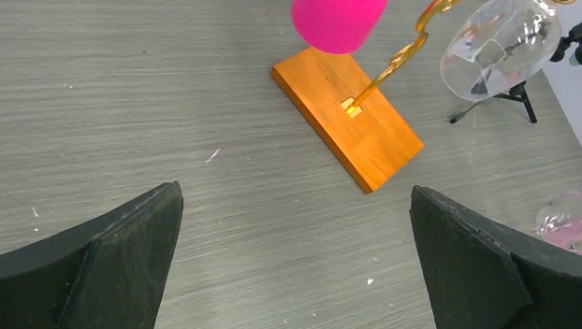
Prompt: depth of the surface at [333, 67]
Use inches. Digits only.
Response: 22.3

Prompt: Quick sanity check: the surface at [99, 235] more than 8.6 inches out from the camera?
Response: No.

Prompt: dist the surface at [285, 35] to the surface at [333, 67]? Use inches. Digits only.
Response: 3.5

